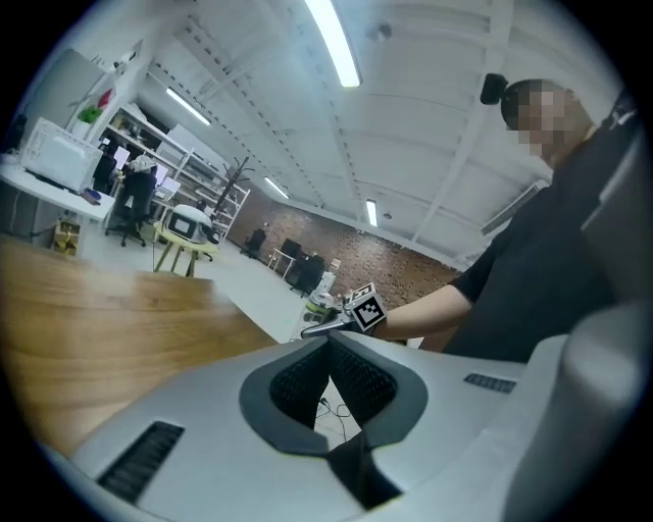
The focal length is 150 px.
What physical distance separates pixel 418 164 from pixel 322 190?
2757mm

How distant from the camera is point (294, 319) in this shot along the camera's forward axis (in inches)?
93.49

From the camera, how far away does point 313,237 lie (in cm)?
450.7

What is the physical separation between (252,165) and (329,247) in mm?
3293

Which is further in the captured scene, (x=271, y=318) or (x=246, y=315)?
(x=271, y=318)

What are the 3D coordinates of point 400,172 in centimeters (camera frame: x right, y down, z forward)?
(119.0, -144.3, 221.4)

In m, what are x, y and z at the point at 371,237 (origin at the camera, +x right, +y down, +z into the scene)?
(1.240, -0.656, 4.263)

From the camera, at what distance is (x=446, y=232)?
307.8cm

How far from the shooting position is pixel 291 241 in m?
4.477

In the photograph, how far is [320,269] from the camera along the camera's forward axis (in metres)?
4.028

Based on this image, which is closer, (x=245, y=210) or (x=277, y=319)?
(x=277, y=319)

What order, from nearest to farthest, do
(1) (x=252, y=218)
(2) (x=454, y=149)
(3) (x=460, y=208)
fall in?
(2) (x=454, y=149) → (3) (x=460, y=208) → (1) (x=252, y=218)

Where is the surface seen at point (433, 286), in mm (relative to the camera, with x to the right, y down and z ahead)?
(2834, 731, 3680)

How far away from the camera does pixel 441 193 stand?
201.4 centimetres

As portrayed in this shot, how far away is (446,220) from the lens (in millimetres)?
2679

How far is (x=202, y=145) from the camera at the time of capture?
2807mm

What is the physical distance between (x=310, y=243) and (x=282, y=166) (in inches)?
89.48

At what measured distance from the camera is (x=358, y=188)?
3.238m

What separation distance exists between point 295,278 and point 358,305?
394.0cm

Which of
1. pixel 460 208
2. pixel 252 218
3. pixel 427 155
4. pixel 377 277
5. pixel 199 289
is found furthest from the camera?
pixel 252 218

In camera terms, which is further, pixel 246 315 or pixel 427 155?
pixel 427 155

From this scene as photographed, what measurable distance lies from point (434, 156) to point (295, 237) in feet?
12.796

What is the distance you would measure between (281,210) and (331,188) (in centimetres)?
199.4
